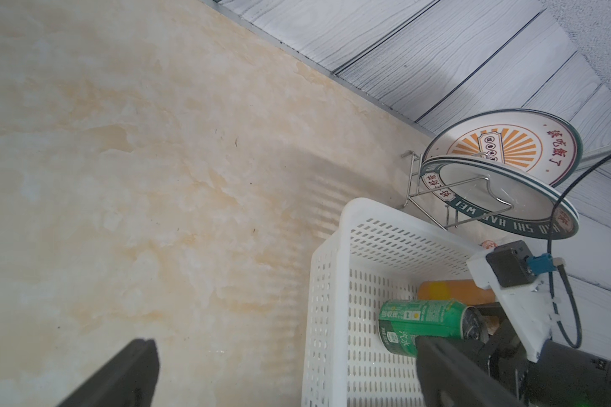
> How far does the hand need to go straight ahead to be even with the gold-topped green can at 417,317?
17.2 centimeters
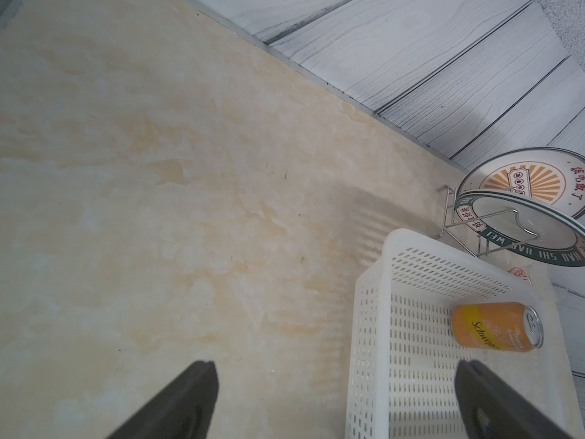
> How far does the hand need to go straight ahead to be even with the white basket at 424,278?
23.9 centimeters
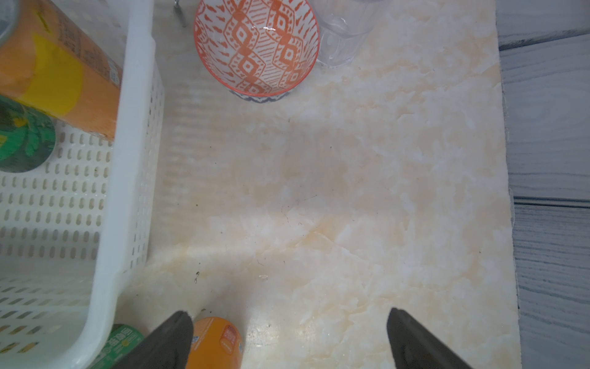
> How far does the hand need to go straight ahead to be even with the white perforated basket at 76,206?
11.9 centimeters
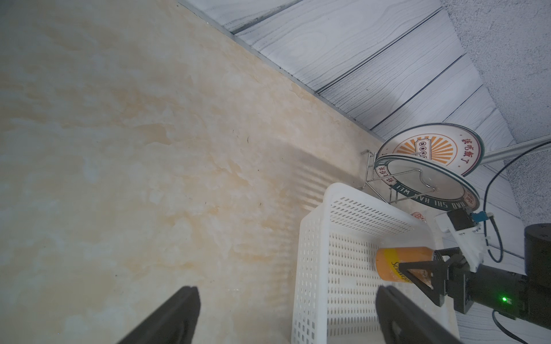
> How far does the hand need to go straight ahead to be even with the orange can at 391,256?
21.8 centimeters
